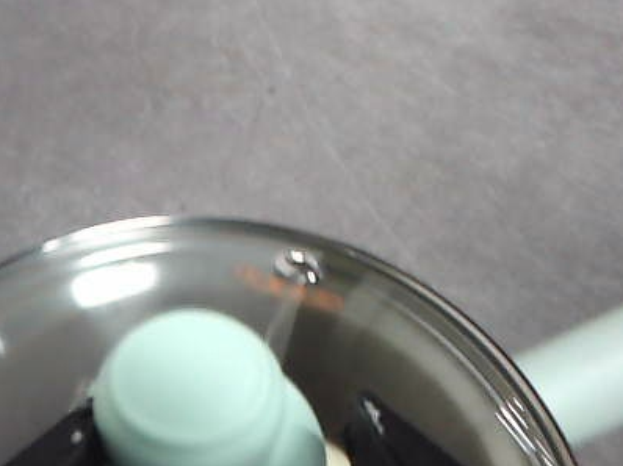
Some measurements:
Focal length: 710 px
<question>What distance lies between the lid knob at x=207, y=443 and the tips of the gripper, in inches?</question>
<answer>Roughly 0.6 in.</answer>
